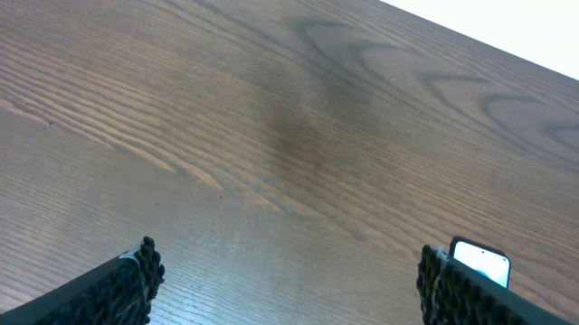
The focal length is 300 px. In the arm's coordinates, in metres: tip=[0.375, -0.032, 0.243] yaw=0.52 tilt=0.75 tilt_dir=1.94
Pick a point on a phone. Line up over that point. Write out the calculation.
Phone: at (481, 257)
Where the gripper would land: (258, 251)
Offset right in the picture ≈ 0.270 m
Offset up in the picture ≈ -0.005 m
Picture right, in the arm's axes = (cos(yaw), sin(yaw)) = (cos(0.52), sin(0.52)) = (0.868, 0.497)
Picture up, in the arm's axes = (-sin(yaw), cos(yaw)) = (-0.497, 0.868)
Move = offset right * picture right + offset up * picture up = 0.270 * (0.868, 0.497) + (-0.005) * (-0.497, 0.868) = (0.237, 0.130) m
Goal = tip + move = (0.375, -0.032) + (0.237, 0.130) = (0.612, 0.098) m
Length of the move = sqrt(0.237^2 + 0.130^2) = 0.270 m
Already lined up (within 0.02 m)? 0.270 >= 0.02, so no
